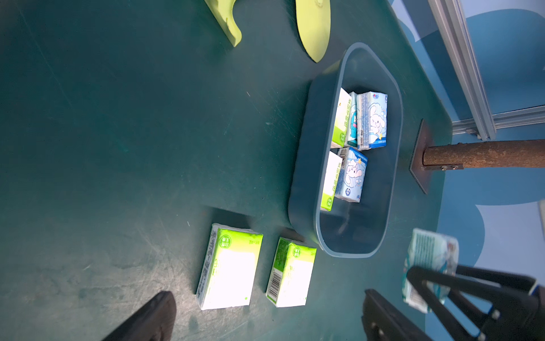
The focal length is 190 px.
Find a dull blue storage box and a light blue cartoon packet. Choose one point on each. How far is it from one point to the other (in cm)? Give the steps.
Dull blue storage box: pixel (347, 231), depth ≈ 30.6 cm
Light blue cartoon packet: pixel (354, 160), depth ≈ 28.9 cm
Offset across the image ≈ 10.5 cm
Depth offset = 30.6 - 28.9 = 1.7 cm
Total distance = √(offset across the image² + depth offset²) = √(10.5² + 1.7²) = 10.6 cm
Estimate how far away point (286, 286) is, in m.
0.230
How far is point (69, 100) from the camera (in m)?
0.135
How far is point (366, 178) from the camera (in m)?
0.311
